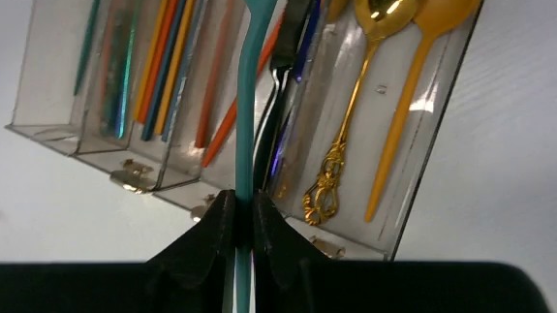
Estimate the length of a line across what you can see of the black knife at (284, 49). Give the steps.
Physical size ≈ 1.8 cm
Edges: (274, 47), (297, 53)
Size in pixels = √((297 - 274)² + (53 - 47)²) = 24 px
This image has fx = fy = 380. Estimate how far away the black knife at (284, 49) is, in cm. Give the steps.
Depth = focal length × physical size / size in pixels = 380 × 1.8 / 24 = 28.5 cm
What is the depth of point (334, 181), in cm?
27.5
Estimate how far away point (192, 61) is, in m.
0.32
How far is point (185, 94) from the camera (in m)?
0.32
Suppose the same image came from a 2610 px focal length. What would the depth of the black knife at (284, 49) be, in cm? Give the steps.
Depth = focal length × physical size / size in pixels = 2610 × 1.8 / 24 = 195.8 cm
